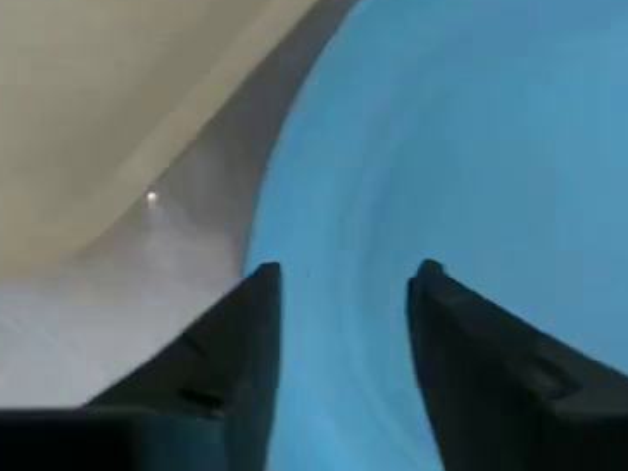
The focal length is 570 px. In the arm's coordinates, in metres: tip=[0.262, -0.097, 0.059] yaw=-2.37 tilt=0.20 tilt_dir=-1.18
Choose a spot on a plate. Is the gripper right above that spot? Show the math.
Plate: at (573, 125)
Spot straight below the gripper: (329, 236)
Gap right in the image ~ 0.079 m
Gap up in the image ~ 0.030 m
Image right, in the arm's axes = (cos(yaw), sin(yaw)) = (cos(-2.37), sin(-2.37)) = (-0.717, -0.697)
Image up, in the arm's axes = (-sin(yaw), cos(yaw)) = (0.697, -0.717)
Move = gap right * image right + gap up * image up = 0.079 * (-0.717, -0.697) + 0.030 * (0.697, -0.717) = (-0.036, -0.077) m
Goal = tip + move = (0.262, -0.097) + (-0.036, -0.077) = (0.226, -0.174) m
Distance to move = sqrt((-0.036)**2 + (-0.077)**2) = 0.085 m
Lined up (within 0.02 m)? 0.085 >= 0.02, so no
